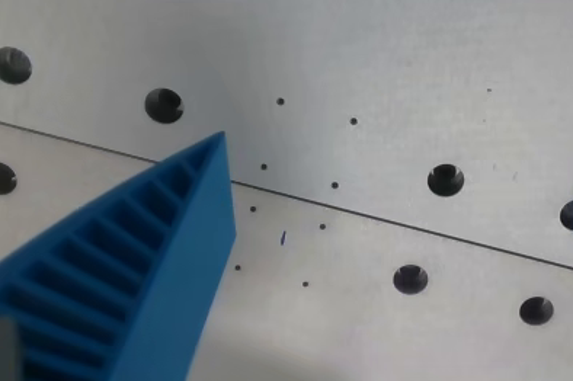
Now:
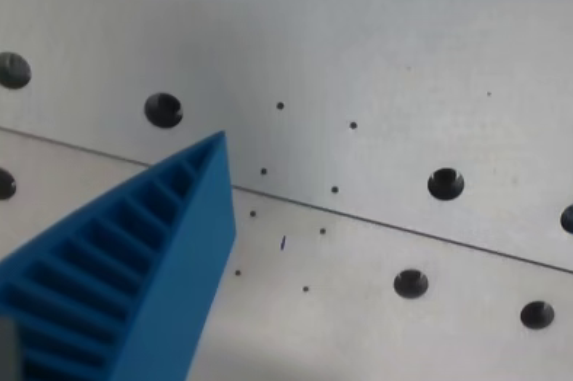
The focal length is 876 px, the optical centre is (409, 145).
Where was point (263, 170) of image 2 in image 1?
[263, 166]
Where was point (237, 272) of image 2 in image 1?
[237, 267]
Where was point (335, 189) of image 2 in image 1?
[335, 185]
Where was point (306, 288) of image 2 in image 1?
[305, 283]
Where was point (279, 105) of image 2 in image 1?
[279, 101]
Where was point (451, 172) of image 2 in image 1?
[451, 168]
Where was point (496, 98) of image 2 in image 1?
[496, 94]
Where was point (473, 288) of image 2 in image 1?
[472, 284]
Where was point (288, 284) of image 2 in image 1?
[288, 279]
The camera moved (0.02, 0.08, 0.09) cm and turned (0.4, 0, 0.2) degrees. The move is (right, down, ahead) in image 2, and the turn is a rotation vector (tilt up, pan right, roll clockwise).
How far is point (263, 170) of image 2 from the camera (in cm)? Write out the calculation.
Same point in image 1: (263, 166)
Lens distortion: small
Without the rotation = (263, 166) rotated by (-0.4, 0, -0.2) degrees = (263, 173)
Parallax in y = 173 − 170 = 3 px, too small to triangulate
Depth ≈ 43.1 cm
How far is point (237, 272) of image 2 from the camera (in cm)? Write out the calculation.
Same point in image 1: (237, 267)
Lens distortion: small
Without the rotation = (237, 267) rotated by (-0.4, 0, -0.2) degrees = (237, 274)
Parallax in y = 274 − 272 = 2 px, too small to triangulate
Depth ≈ 45.7 cm
